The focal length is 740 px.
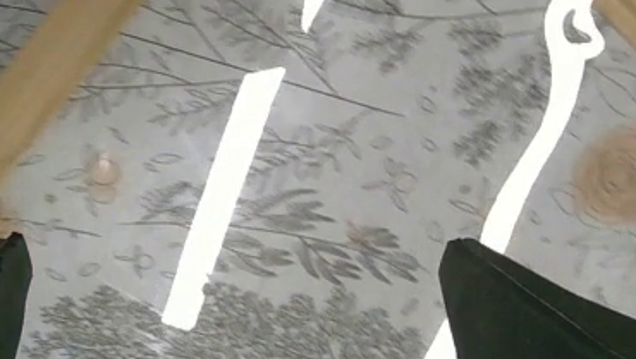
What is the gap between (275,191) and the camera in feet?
0.86

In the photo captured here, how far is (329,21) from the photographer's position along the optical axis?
245 millimetres

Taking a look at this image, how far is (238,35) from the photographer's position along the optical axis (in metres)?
0.24

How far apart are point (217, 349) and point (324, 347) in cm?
4.1

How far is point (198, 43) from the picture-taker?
0.24 m

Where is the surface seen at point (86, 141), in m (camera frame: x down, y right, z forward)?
(-0.013, -0.078, 0.243)

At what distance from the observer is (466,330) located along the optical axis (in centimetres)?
13.7

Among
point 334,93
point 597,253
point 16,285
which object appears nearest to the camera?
point 16,285

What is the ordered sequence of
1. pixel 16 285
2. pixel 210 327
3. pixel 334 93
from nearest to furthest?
pixel 16 285, pixel 334 93, pixel 210 327

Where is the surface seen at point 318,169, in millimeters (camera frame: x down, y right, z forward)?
(-4, -1, 263)

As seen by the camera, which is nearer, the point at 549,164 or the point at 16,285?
the point at 16,285

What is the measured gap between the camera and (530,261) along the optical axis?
29.3 centimetres

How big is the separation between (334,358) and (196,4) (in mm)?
145

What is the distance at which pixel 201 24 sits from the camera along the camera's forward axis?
237 millimetres

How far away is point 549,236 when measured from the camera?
0.29m

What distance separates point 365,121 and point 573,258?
103mm

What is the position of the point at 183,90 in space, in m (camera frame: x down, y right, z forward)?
(-0.030, -0.046, 0.243)

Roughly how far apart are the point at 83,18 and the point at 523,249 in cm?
18.2

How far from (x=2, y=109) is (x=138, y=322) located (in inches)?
3.61

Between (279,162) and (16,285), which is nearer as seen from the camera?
(16,285)

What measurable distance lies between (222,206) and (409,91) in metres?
0.08

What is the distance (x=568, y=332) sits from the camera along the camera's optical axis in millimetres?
97
